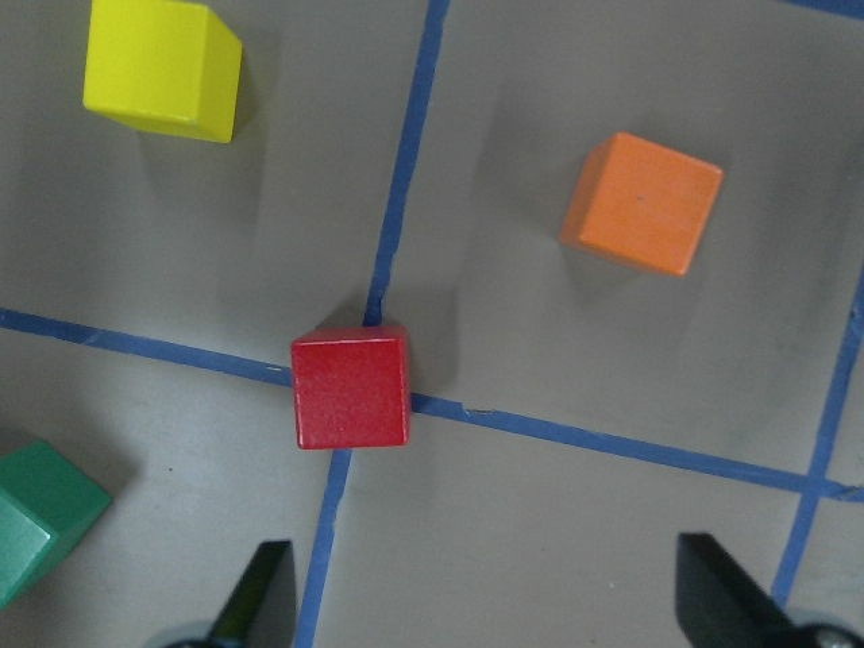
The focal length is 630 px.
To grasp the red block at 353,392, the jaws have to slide left.
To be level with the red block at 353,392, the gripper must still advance 114mm.
